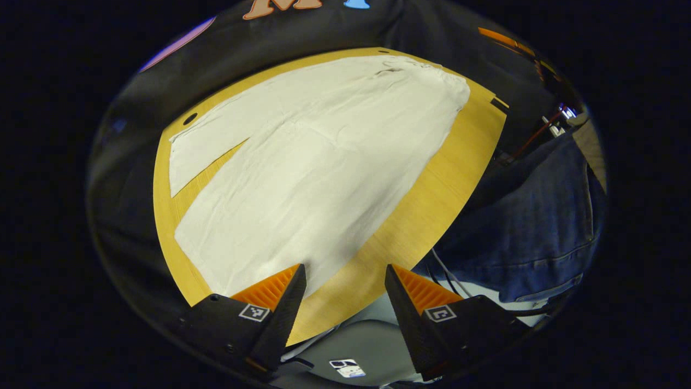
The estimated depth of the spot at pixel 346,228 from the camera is 0.182 m.
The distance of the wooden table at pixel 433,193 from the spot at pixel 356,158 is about 0.111 m.
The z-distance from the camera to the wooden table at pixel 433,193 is 0.201 m.
